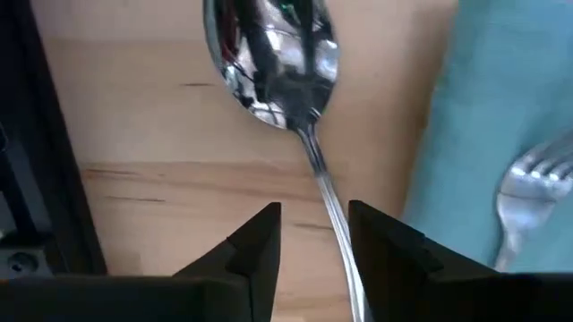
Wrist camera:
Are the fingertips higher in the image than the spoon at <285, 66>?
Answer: No.
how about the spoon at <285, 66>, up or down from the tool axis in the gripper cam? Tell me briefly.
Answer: Camera frame says up.
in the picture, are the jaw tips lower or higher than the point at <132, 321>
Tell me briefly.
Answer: The jaw tips are higher in the picture.
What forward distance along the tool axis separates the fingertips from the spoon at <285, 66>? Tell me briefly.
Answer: Roughly 12 mm.
